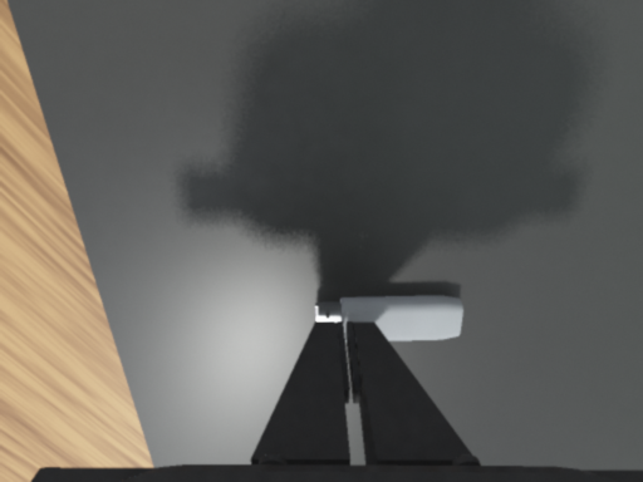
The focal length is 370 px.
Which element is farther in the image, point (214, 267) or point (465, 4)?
point (214, 267)

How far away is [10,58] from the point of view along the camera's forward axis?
0.105 metres

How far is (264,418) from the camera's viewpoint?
0.151 meters

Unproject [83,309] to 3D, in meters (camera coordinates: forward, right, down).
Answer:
(0.132, -0.085, 0.025)

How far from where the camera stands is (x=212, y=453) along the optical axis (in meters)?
0.156

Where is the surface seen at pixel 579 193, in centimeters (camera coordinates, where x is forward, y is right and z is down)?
(12.2, 8.6, -1.6)

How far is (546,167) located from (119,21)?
0.443 ft

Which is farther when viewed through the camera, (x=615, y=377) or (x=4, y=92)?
(x=615, y=377)

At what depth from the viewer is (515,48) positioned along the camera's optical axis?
0.107m

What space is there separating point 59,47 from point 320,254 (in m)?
0.097

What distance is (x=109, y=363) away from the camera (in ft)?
0.460

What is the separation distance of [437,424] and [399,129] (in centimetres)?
8.2

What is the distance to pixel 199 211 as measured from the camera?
0.396 ft

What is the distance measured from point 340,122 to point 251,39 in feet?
0.112

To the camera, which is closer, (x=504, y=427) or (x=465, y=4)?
(x=465, y=4)

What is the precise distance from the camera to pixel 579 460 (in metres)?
0.164

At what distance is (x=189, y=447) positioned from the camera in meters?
0.155
